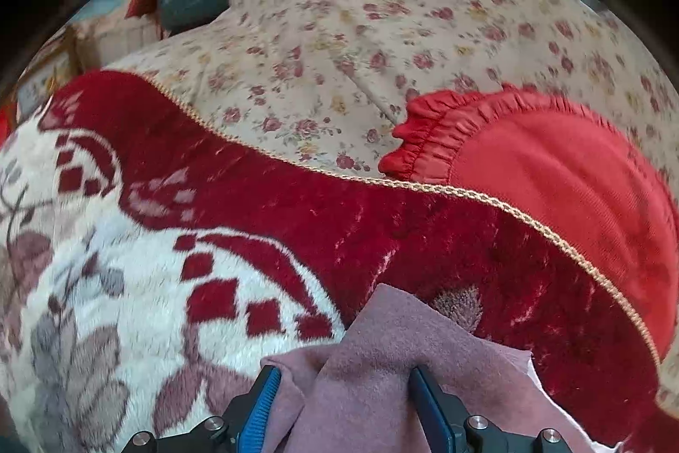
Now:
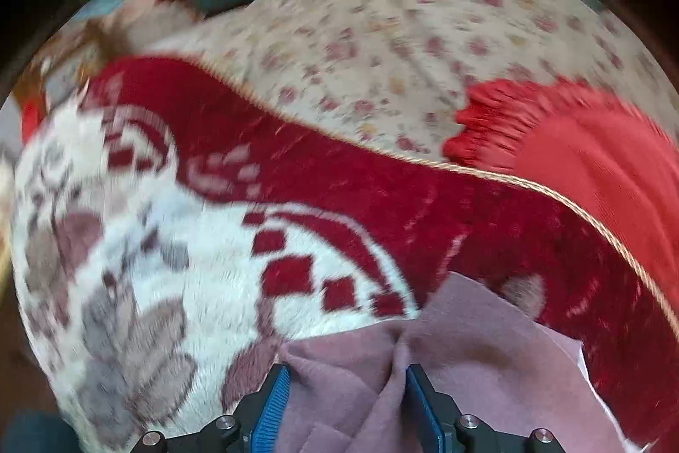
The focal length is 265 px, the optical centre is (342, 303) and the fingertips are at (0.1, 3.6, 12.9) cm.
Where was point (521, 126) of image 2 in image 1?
[460, 135]
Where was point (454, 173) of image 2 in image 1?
[388, 188]
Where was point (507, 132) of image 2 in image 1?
[444, 143]
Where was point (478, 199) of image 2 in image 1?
[411, 212]
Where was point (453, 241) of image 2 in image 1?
[383, 257]
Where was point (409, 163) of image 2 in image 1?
[342, 180]
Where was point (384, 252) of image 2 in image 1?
[310, 272]
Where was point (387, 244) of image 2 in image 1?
[314, 265]
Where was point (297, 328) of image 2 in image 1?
[222, 353]
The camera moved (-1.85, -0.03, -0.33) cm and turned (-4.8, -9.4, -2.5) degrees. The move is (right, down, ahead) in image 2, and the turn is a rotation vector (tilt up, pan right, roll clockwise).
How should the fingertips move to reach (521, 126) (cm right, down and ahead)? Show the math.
In image 1: (460, 135)
Lens distortion: too large to triangulate
Depth: about 13.8 cm
Right of the camera: about 14.3 cm
Down from the camera: about -14.1 cm
From the fingertips = (right, down, depth) - fingertips = (14.3, -14.1, 13.8) - (0.1, 3.6, 12.9) = (14.2, -17.7, 0.9) cm
Between the fingers? no
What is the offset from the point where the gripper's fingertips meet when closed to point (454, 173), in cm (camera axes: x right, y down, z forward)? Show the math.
In image 1: (388, 188)
Lens distortion: too large to triangulate
Depth: about 16.9 cm
Right of the camera: about 8.4 cm
Down from the camera: about -9.8 cm
From the fingertips = (right, down, depth) - fingertips = (8.4, -9.8, 16.9) - (0.1, 3.6, 12.9) = (8.3, -13.4, 4.0) cm
Between the fingers? no
